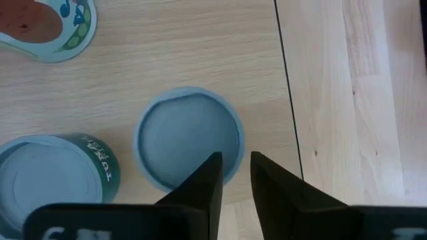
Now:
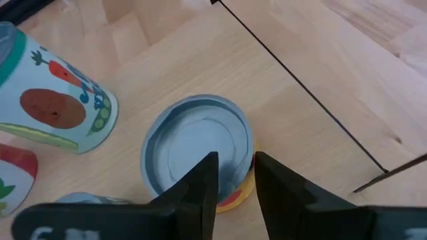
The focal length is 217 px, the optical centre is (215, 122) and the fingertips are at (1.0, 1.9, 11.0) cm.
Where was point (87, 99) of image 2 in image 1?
[67, 11]
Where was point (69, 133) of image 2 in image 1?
[33, 47]
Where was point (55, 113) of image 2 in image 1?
[24, 26]
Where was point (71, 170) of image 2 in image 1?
[21, 77]
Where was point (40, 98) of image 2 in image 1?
[11, 5]
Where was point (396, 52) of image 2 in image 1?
[355, 90]
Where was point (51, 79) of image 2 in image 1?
out of view
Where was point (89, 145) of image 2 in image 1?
[53, 59]
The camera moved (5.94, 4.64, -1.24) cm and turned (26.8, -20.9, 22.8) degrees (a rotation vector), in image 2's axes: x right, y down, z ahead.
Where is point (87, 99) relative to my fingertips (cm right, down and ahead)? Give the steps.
Match in image 1: (67, 11)
Lens distortion: small
Corrected for the turn = (67, 11) rotated by (-26.8, 20.9, -22.8) degrees = (162, 164)
Parallax in x = 162 - 87 = 75 px
Pixels from centre = 162 - 215 = -53 px
Depth = (focal length * move right - pixels from centre * move ahead) / parallax = (217 * 5.94 - (-53) * (-1.24)) / 75 = (1288.98 - 65.72) / 75 = 1223.26 / 75 = 16.3 cm
Right of the camera: about -9.8 cm
Down from the camera: about -1.8 cm
Offset = (right, down, depth) - fingertips = (-9.8, -1.8, 16.3) - (1.0, 1.9, 11.0) = (-10.8, -3.7, 5.3) cm
Between the fingers? no
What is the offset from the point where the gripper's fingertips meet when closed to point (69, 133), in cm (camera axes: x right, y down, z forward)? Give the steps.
Match in image 1: (33, 47)
Lens distortion: small
Corrected for the turn = (33, 47) rotated by (-26.8, 20.9, -22.8) degrees = (144, 203)
Parallax in x = 144 - 69 = 75 px
Pixels from centre = 144 - 215 = -71 px
Depth = (focal length * move right - pixels from centre * move ahead) / parallax = (217 * 5.94 - (-71) * (-1.24)) / 75 = (1288.98 - 88.04) / 75 = 1200.94 / 75 = 16.0 cm
Right of the camera = (x - centre x) * depth / focal length = (69 - 215) * 16.0 / 217 = -10.8 cm
Down from the camera = (y - centre y) * depth / focal length = (133 - 122) * 16.0 / 217 = 0.8 cm
Offset = (right, down, depth) - fingertips = (-10.8, 0.8, 16.0) - (1.0, 1.9, 11.0) = (-11.8, -1.1, 5.0) cm
Between the fingers? no
